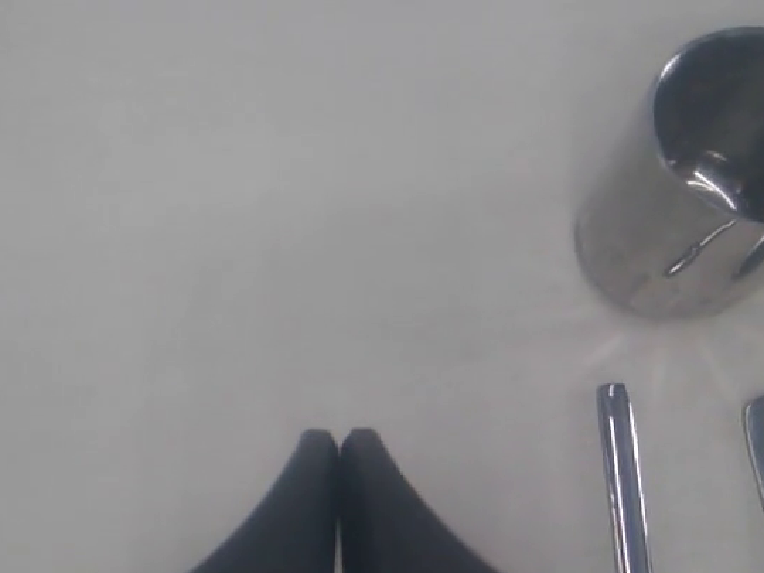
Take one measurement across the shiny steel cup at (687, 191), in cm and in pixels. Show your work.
Actual size ≈ 9.4 cm
Edges: (687, 45), (687, 316)
Size in the image = 316 − 45 = 271 px
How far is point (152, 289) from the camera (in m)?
0.28
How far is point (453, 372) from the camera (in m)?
0.26
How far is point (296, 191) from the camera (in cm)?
29.4
